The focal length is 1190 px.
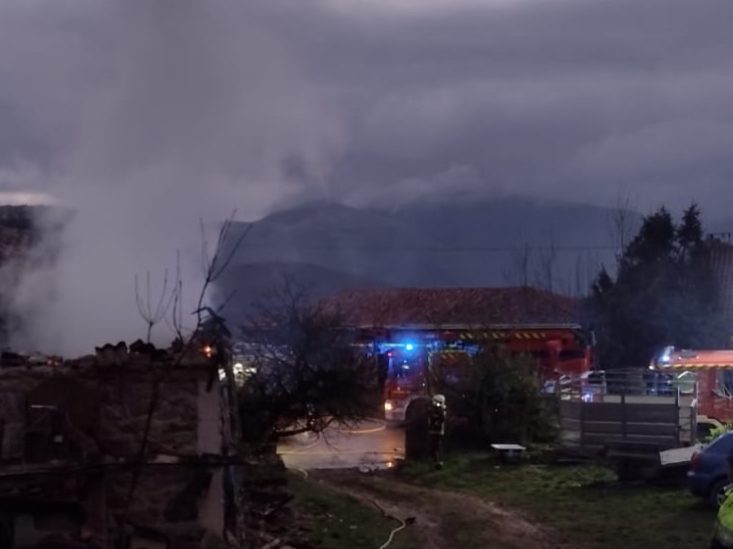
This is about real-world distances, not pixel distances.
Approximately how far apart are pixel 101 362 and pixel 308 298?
19129 mm

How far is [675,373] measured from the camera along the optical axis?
95.2 feet

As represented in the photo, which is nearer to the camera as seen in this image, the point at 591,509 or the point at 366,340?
the point at 591,509

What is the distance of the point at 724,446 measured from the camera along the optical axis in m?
19.5

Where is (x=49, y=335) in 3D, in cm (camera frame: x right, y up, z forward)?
(-554, -106, 2036)

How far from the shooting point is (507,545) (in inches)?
655

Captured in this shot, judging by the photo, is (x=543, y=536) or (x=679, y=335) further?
(x=679, y=335)

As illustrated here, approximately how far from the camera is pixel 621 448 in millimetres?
23128

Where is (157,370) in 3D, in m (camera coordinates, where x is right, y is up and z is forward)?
(-2.44, -1.12, 13.71)

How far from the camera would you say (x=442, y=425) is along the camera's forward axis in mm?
26230

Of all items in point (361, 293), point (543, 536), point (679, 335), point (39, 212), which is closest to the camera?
point (543, 536)

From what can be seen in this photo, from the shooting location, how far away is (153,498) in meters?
13.7

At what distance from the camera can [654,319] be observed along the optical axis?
43.4 metres

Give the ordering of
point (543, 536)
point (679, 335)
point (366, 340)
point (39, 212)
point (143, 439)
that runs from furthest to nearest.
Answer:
1. point (679, 335)
2. point (366, 340)
3. point (39, 212)
4. point (543, 536)
5. point (143, 439)

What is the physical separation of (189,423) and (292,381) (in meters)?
8.04

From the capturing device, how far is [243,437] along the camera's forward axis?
68.8ft

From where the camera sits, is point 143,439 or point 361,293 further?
point 361,293

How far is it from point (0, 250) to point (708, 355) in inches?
711

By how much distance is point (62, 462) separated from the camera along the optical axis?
13.3 metres

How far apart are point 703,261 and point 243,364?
2894cm

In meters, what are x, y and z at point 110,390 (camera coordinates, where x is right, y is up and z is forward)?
(-3.00, -1.36, 13.70)

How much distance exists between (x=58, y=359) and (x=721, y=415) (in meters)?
20.0

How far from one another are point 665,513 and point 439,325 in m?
22.2
